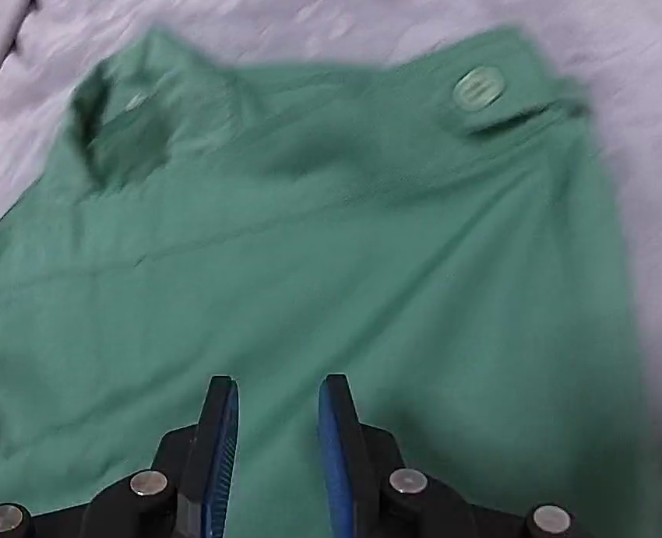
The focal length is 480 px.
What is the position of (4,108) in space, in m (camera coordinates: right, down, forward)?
(-0.348, -0.177, 0.408)

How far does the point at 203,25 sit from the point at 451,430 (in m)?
0.286

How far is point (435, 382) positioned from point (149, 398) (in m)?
0.152

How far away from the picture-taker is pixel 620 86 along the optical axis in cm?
17.9

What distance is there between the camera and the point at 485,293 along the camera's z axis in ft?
0.590

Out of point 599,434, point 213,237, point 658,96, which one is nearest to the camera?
point 599,434

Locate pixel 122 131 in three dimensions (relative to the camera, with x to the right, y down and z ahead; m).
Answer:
(-0.137, -0.093, 0.287)

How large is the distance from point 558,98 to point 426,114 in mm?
59

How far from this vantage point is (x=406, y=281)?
0.197 m

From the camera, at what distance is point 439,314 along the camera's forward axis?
0.188 metres

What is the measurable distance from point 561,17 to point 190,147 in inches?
8.61

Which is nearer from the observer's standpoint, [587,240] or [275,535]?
[587,240]

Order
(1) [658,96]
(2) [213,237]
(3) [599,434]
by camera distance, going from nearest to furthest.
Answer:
(3) [599,434], (1) [658,96], (2) [213,237]

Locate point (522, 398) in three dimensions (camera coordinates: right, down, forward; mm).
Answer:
(73, 48, 165)

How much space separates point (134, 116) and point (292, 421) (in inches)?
8.55

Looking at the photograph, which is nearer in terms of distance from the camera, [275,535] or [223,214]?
[275,535]

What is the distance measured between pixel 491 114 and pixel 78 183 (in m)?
0.265

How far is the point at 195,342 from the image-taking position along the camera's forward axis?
0.782 ft

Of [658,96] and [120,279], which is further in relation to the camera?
[120,279]

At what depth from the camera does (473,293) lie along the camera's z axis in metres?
0.182

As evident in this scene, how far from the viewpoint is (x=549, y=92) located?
0.177 metres

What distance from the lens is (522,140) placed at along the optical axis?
177 mm

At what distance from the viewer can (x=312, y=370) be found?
206 mm
